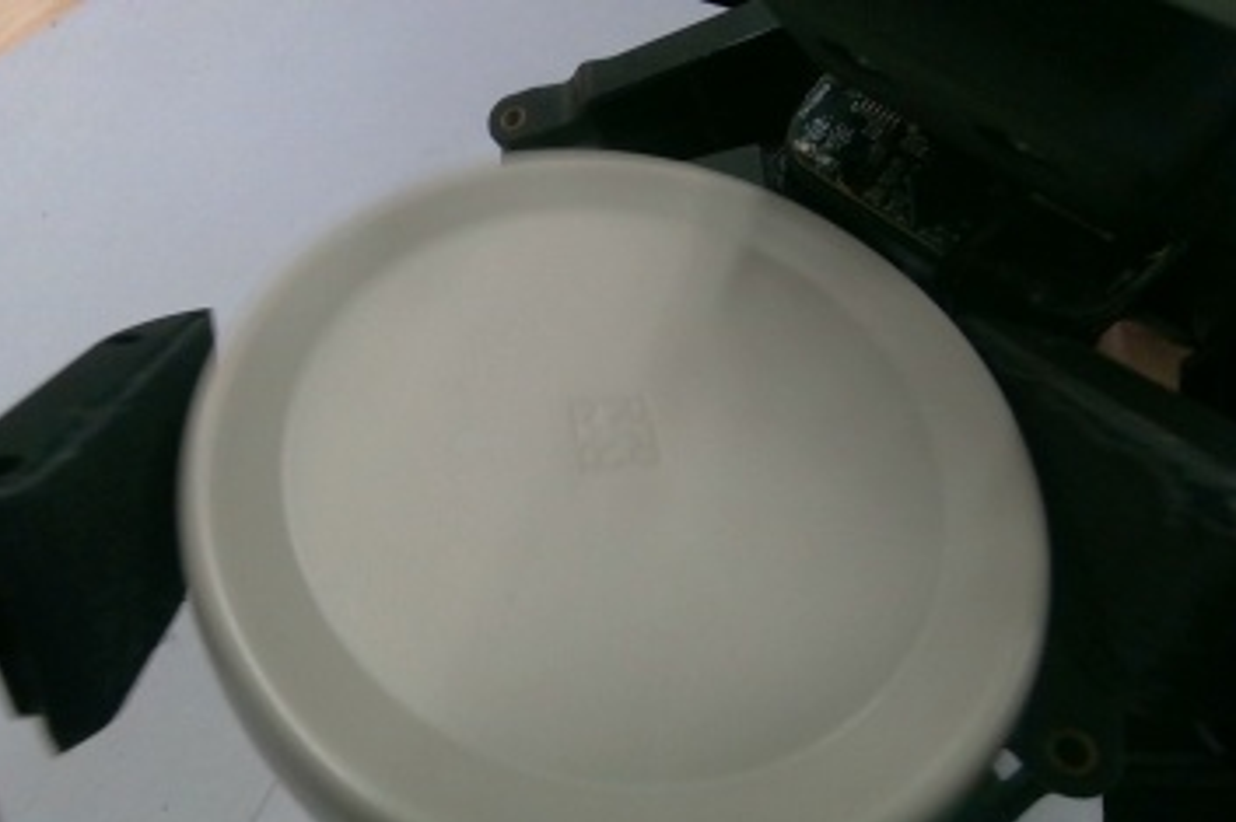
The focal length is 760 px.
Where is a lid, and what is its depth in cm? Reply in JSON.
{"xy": [614, 487], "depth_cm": 7.2}
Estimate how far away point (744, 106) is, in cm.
12.2
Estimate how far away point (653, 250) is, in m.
0.085
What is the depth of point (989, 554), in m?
0.069
